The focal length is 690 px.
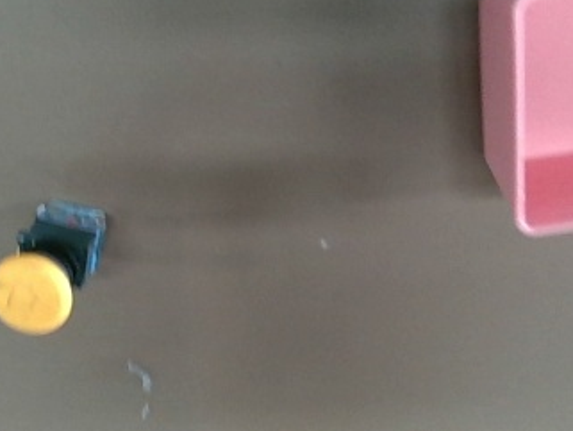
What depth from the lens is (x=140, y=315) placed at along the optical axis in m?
0.41

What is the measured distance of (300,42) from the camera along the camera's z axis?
0.35 meters

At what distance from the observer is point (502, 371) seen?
44.0 cm

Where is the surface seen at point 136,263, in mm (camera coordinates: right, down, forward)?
(-87, 28, 396)

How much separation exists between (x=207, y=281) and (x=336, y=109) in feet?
0.41

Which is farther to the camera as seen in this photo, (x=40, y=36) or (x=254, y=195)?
(x=254, y=195)

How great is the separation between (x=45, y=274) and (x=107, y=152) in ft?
0.28

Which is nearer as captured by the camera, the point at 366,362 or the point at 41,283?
the point at 41,283

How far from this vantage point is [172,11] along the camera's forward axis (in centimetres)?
34.0

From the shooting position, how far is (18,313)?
0.31 meters

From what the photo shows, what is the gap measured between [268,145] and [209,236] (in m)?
0.06

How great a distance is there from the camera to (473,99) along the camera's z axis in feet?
1.21

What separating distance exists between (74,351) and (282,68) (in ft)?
0.70

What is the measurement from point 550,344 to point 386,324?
0.342 ft

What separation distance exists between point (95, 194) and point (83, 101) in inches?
2.07

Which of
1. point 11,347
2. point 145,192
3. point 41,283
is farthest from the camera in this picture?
point 11,347

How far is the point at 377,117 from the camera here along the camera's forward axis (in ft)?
1.21

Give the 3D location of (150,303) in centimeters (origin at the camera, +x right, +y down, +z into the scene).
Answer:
(-8.1, 5.2, 40.7)

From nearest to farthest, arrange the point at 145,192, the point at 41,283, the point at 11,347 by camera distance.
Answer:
the point at 41,283 < the point at 145,192 < the point at 11,347

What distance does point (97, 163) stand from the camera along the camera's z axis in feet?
1.22

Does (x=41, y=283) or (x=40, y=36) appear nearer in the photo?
(x=41, y=283)

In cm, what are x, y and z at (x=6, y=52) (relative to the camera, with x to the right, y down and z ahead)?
(-14.3, -8.3, 34.3)

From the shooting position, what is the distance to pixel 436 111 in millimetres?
369
